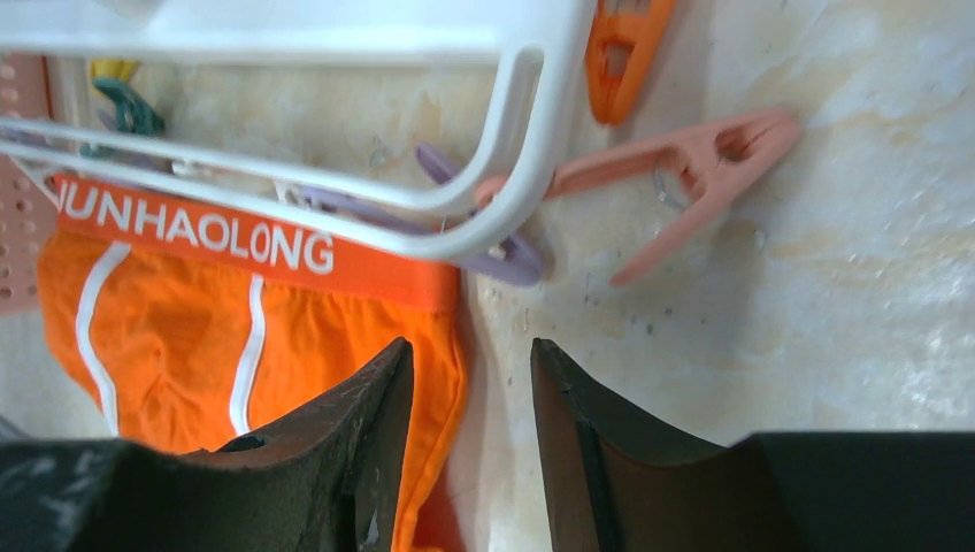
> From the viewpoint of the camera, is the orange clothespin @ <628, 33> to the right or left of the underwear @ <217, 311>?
right
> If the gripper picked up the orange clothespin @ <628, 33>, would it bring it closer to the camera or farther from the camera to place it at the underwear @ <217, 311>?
farther
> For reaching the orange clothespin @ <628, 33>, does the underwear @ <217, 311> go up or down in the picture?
up
